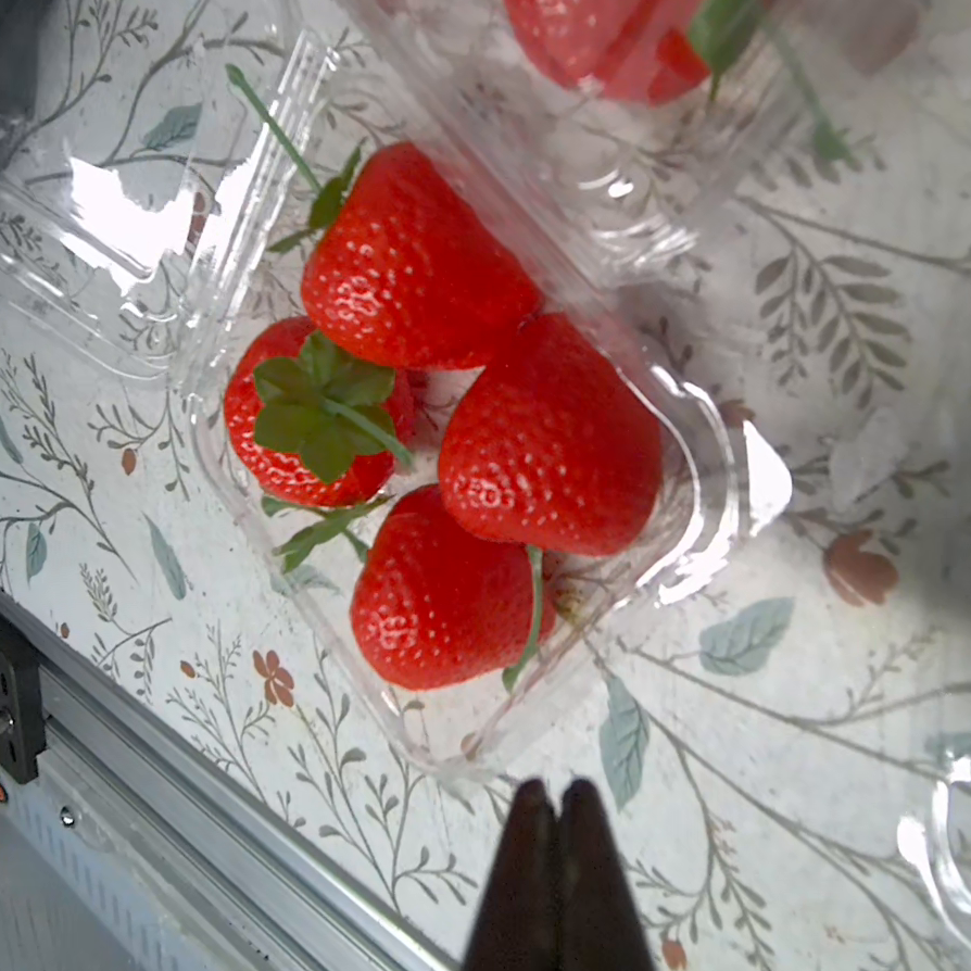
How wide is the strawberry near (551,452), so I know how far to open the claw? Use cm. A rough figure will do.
approx. 4 cm
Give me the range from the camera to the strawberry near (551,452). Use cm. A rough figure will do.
approx. 12 cm
